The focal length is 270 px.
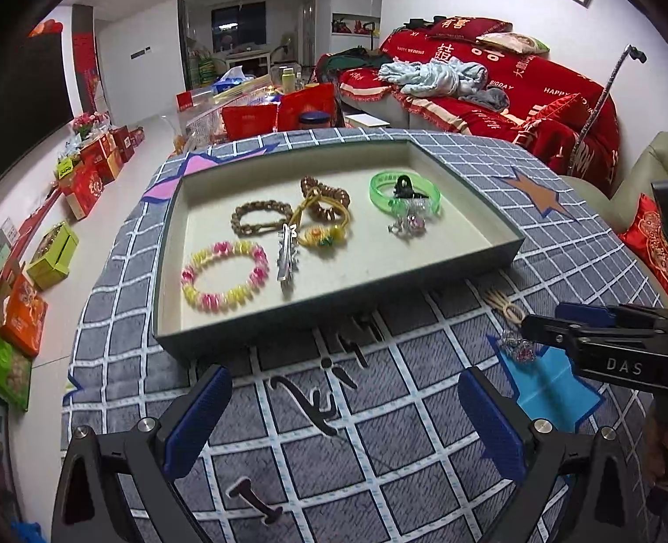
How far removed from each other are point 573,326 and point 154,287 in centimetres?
26.7

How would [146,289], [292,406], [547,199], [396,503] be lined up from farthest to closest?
[547,199] > [146,289] > [292,406] > [396,503]

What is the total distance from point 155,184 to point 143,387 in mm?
303

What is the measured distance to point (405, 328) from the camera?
0.173 metres

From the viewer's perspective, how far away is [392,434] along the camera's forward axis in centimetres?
12.7

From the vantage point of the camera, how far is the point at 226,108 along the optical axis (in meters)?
0.608

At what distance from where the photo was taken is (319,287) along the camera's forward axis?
0.193 meters

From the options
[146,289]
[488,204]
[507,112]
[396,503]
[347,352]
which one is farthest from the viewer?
[507,112]

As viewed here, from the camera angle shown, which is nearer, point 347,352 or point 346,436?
point 346,436

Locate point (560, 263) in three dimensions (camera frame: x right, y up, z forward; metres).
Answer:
(0.251, 0.014, 0.223)

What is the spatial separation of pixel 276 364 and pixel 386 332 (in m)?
0.073

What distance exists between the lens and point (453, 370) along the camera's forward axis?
15.2 centimetres

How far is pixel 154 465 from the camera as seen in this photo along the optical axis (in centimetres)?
4.5

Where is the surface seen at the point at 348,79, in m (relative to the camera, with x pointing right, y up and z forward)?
(0.110, 1.687, 1.931)

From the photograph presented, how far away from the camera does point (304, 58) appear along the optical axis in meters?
4.116

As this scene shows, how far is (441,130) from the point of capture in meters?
1.171

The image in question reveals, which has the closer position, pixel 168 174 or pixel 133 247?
pixel 133 247

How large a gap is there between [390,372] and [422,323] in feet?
0.142

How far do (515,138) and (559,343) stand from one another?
101.1 cm

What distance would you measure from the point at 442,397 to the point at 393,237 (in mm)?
139

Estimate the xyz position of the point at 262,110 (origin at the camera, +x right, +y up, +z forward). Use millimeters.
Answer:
(-191, 426, 608)

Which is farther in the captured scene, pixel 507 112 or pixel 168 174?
pixel 507 112

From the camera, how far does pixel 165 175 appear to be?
33.7cm
